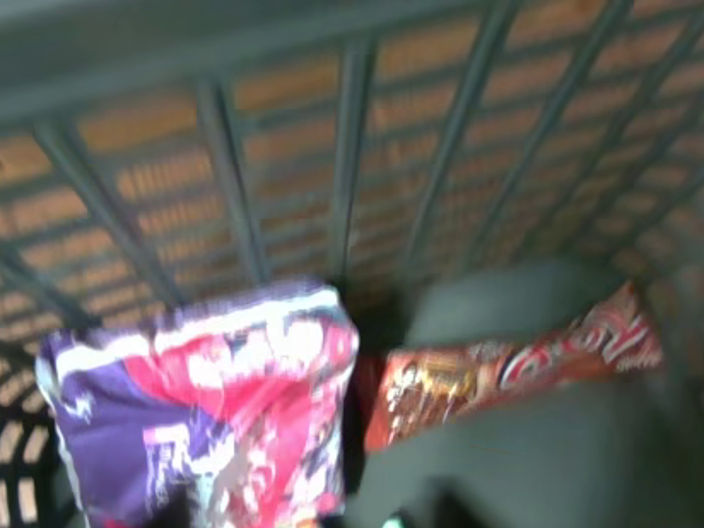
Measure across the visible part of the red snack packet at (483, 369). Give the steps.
Real span ≈ 17.2 cm
Edges: (362, 406), (648, 319)
Span in the image = √((648 - 362)² + (406 - 319)²) = 299 px
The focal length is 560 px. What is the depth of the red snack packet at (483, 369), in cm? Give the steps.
Distance from the camera = focal length · real span / span in the image = 560 · 17.2 / 299 = 32.2 cm
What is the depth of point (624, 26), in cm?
15.3
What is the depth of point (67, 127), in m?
0.121
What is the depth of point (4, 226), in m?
0.146
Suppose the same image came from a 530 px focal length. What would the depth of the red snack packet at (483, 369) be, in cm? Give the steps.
Distance from the camera = focal length · real span / span in the image = 530 · 17.2 / 299 = 30.5 cm
